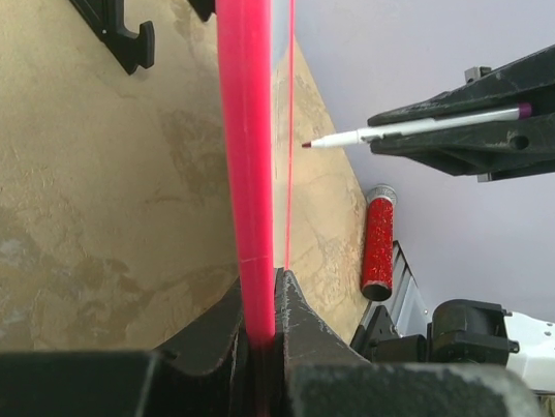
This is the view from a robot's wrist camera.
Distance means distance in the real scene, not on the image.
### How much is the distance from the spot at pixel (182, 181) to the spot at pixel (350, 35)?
about 45.1 centimeters

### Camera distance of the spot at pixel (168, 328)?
about 25.4 centimeters

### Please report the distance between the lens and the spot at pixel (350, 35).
about 63.4 centimeters

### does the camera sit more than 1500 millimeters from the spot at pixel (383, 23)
no

